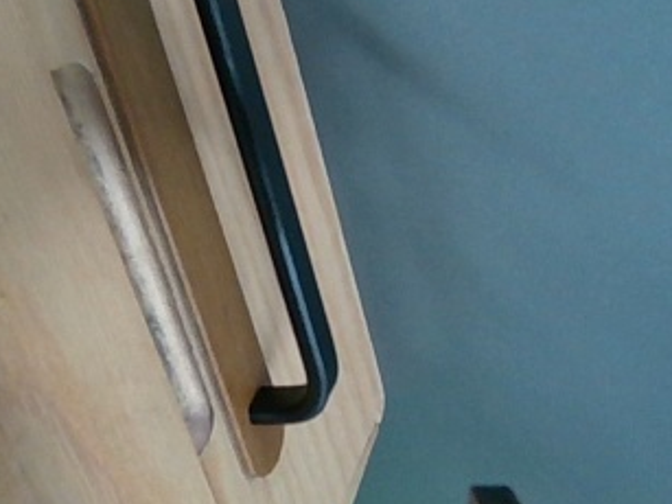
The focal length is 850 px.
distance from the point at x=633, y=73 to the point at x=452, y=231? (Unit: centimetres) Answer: Around 10 cm.
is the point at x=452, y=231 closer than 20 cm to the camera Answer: no
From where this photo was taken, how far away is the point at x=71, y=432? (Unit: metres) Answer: The depth is 0.19 m.
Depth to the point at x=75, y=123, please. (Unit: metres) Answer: Looks like 0.20 m.
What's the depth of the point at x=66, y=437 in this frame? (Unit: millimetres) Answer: The point at x=66, y=437 sits about 191 mm away.
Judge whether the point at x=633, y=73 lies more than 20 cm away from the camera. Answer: yes
